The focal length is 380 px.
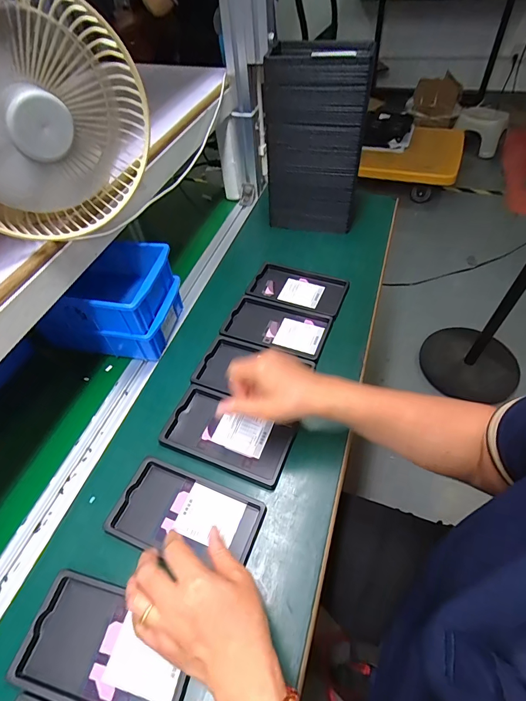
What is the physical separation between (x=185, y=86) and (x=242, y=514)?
0.78m

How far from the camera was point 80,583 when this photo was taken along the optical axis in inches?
15.30

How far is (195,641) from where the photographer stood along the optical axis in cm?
29.3

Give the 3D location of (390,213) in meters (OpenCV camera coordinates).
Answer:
(0.265, -0.286, 0.783)

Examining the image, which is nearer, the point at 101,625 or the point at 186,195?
the point at 101,625

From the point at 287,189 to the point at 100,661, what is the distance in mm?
704

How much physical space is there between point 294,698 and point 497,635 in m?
0.16

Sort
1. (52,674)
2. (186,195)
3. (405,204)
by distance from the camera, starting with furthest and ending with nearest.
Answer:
(405,204), (186,195), (52,674)

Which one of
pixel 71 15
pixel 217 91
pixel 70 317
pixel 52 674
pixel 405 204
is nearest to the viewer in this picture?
pixel 71 15

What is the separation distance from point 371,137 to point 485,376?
4.500ft

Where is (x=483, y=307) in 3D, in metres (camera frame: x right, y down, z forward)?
(0.692, -0.135, 1.179)

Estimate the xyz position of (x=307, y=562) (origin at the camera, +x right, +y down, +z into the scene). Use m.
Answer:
(0.047, 0.223, 0.396)

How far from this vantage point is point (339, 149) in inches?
24.68

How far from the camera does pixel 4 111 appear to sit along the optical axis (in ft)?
1.03

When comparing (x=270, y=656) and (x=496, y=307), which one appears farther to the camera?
(x=496, y=307)

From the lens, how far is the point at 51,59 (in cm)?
33.8

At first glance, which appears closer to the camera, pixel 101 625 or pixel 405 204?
pixel 101 625

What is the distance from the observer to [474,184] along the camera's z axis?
1.98 meters

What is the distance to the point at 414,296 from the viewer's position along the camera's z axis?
114.3 centimetres

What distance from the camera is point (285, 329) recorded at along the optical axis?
1.935ft

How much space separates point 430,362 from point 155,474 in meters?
1.15

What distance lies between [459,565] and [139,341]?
1.468ft

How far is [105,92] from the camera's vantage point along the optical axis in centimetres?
37.4
